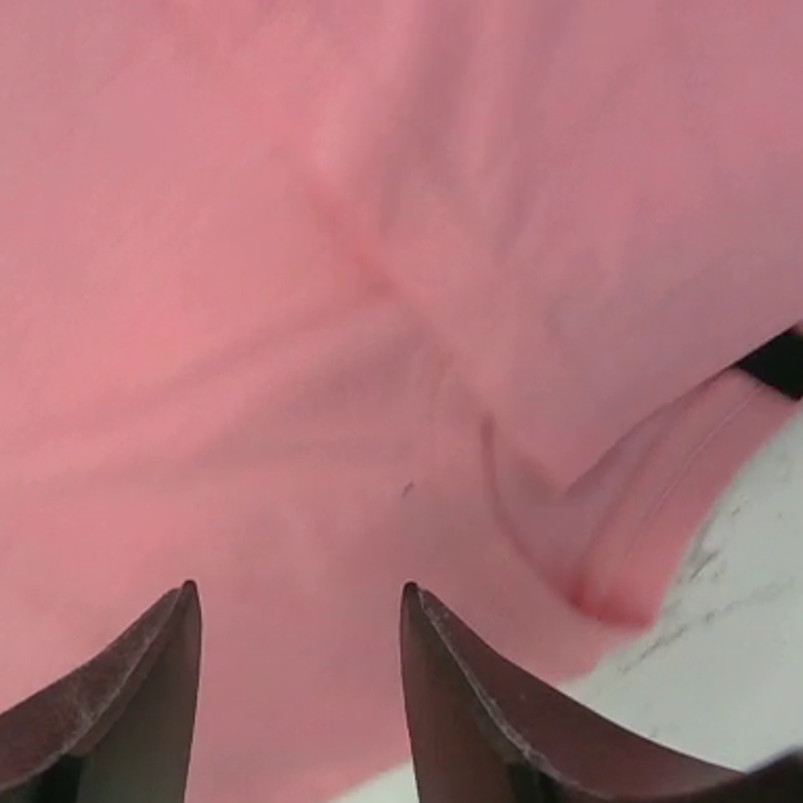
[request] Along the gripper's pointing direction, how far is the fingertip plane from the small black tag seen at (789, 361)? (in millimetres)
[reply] 84 millimetres or so.
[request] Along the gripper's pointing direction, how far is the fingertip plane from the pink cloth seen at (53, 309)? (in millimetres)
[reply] 99 millimetres or so.
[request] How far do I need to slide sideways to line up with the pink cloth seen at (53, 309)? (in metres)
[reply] I'd say 0.065 metres to the left.
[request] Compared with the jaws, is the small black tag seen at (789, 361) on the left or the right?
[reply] Right!
